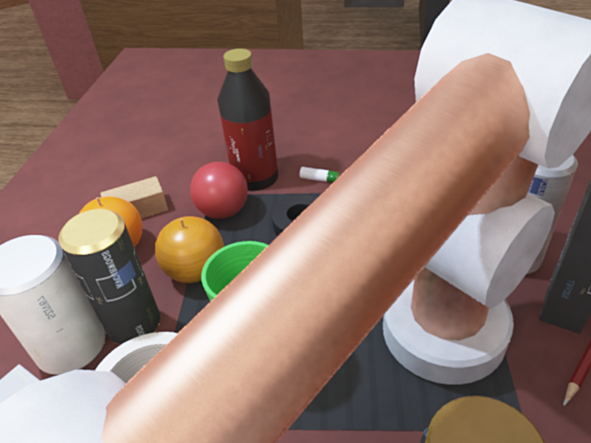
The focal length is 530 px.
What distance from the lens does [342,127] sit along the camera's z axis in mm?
770

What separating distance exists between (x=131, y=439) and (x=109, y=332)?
1.048 feet

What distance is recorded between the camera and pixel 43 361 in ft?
1.560

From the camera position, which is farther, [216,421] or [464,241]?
[464,241]

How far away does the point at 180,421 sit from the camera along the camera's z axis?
0.669 feet

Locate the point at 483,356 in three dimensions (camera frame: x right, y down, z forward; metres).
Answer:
(0.157, 0.113, 0.437)

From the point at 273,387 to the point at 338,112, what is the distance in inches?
24.88

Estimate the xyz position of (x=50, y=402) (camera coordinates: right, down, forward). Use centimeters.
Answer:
(-9.7, 7.2, 21.2)

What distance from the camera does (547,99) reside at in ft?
0.942

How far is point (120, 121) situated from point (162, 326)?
0.416 m

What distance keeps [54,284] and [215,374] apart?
0.272 meters

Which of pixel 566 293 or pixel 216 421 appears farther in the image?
pixel 566 293

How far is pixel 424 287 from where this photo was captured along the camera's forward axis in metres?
0.430

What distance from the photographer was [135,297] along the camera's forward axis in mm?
477

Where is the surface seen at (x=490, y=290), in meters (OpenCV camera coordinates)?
(0.135, 0.048, 0.364)

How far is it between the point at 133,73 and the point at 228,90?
421mm

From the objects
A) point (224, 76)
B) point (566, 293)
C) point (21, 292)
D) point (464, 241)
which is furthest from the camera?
point (224, 76)

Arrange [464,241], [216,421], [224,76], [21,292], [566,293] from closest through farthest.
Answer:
[216,421], [464,241], [21,292], [566,293], [224,76]

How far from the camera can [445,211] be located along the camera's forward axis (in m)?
0.265

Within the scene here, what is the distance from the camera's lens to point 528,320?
19.76 inches

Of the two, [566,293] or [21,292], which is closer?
[21,292]

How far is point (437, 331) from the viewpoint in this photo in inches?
17.63

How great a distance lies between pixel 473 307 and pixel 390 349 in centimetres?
9.4
